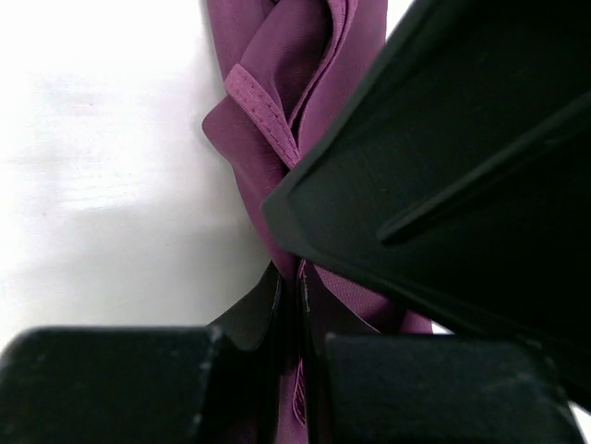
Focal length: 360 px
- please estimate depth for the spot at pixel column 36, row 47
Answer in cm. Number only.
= 9.5
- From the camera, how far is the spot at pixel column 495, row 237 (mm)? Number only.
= 53
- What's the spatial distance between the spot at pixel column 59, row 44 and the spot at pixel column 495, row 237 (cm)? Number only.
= 11.6
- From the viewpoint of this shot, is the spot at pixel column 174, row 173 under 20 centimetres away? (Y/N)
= Y.
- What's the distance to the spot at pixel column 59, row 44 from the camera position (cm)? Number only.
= 9.8
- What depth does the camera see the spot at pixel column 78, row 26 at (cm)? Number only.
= 10.0
